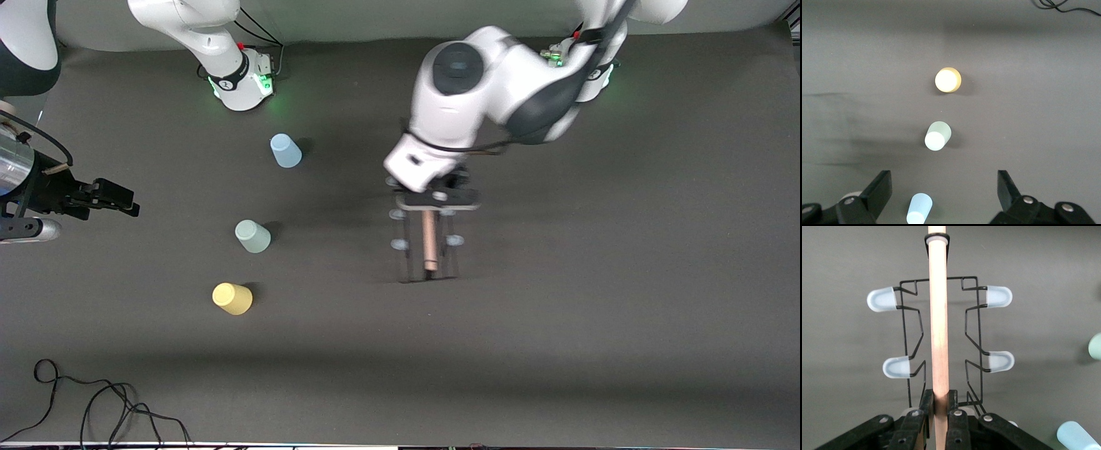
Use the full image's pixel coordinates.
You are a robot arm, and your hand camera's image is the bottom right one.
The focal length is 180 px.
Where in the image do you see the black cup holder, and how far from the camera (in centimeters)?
(978,327), 46.6 centimeters

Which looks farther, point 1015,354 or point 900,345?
point 1015,354

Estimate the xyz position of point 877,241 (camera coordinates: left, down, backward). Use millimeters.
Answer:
(174, -229, -415)

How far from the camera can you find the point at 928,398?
0.478 ft

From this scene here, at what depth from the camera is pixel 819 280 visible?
416 mm

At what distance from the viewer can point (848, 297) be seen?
428mm

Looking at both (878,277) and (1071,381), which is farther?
(1071,381)

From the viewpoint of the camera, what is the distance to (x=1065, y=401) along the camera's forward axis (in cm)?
52.2

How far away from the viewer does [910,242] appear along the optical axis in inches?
16.61

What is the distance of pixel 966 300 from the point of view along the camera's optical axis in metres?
0.454

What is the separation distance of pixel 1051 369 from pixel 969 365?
0.234 metres

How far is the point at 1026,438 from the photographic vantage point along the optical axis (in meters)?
0.092

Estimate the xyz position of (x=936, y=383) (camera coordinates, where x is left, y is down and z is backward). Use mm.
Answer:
(14, 36, -150)

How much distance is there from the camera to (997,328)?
47.1 centimetres

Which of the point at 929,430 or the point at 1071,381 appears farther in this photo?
the point at 1071,381

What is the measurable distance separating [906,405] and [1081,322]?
527 mm

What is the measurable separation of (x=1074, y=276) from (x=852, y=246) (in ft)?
1.821

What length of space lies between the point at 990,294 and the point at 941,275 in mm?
51
